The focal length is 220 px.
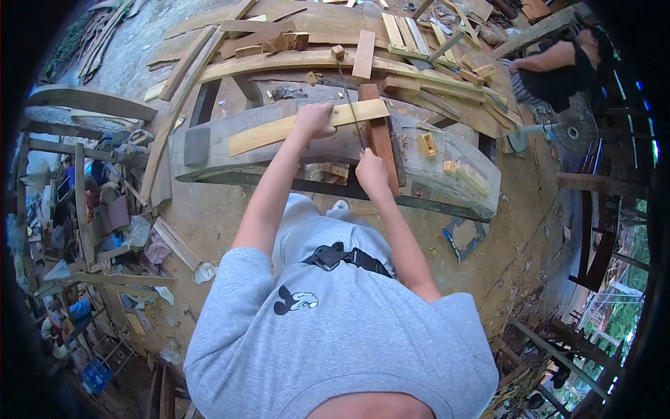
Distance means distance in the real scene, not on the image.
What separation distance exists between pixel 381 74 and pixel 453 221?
1.218m

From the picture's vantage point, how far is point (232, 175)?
53.5 centimetres

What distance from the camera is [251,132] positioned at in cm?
41.9

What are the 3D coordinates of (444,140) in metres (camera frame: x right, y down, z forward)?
(0.319, -0.223, 0.543)

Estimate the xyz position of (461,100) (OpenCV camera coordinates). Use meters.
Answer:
(0.455, -0.420, 0.597)

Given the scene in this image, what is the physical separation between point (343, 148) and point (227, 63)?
0.475 metres

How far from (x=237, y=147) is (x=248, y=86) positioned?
0.716 meters

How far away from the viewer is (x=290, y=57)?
1.636 feet

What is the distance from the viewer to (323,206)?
1297mm

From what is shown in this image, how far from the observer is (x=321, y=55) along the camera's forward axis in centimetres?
50.8

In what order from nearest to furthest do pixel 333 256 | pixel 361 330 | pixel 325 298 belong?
pixel 361 330 < pixel 325 298 < pixel 333 256

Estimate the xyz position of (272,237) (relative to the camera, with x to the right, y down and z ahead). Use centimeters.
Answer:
(-9.6, 3.1, 31.3)

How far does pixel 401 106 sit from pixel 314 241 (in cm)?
118.9

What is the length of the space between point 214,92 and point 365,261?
0.728 m

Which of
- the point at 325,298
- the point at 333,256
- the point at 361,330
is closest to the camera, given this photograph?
the point at 361,330

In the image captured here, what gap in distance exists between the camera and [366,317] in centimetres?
21.7

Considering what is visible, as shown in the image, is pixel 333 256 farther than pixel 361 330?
Yes

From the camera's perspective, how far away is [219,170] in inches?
19.87

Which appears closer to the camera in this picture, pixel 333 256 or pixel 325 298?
pixel 325 298

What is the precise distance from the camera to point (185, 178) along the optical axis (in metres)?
0.486

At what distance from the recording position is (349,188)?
579 millimetres

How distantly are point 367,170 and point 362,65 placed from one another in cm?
35.1

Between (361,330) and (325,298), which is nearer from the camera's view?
(361,330)
